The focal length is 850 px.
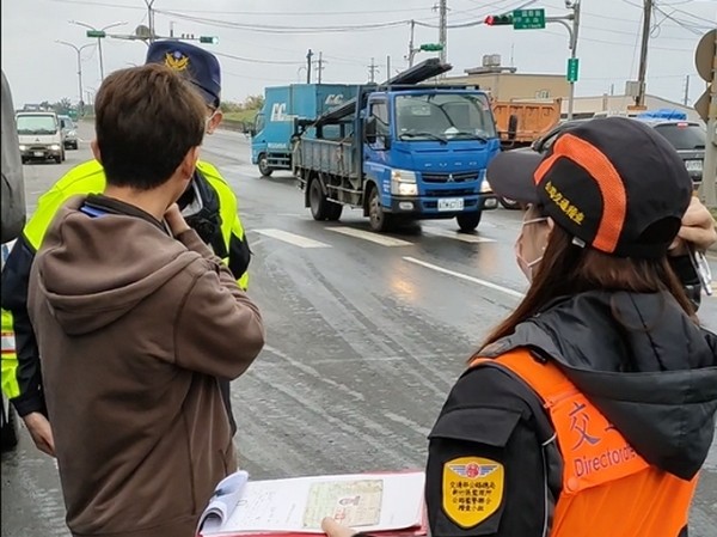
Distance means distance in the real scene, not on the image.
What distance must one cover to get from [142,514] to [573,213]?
3.74 feet

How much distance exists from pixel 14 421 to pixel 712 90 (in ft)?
40.6

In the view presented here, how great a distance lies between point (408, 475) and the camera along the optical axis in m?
1.86

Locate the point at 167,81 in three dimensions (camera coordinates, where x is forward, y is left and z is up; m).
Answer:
(1.88, 0.42, 0.41)

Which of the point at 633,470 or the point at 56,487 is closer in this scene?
the point at 633,470

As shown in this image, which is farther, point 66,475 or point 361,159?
point 361,159

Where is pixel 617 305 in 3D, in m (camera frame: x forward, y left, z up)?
(1.49, -0.46, -0.07)

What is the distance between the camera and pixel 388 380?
249 inches

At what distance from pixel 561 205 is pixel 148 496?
1.10 meters

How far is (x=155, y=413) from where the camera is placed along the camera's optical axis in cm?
184

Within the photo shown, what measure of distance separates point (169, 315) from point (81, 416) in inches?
12.5

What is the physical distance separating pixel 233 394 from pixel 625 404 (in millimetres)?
4881

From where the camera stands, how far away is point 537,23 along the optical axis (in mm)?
29203

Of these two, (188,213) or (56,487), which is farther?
(56,487)

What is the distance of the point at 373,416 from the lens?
559 cm

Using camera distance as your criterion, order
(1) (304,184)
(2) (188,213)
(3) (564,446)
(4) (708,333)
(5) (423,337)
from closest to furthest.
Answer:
(3) (564,446) < (4) (708,333) < (2) (188,213) < (5) (423,337) < (1) (304,184)

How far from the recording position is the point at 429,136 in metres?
14.1

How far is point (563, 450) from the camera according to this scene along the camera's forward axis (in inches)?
53.7

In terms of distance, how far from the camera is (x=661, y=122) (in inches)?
696

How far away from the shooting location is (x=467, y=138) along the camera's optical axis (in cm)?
1430

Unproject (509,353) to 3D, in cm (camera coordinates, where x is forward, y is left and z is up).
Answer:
(142, -25, -14)

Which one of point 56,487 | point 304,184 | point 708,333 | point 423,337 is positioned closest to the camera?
point 708,333

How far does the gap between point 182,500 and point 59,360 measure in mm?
419
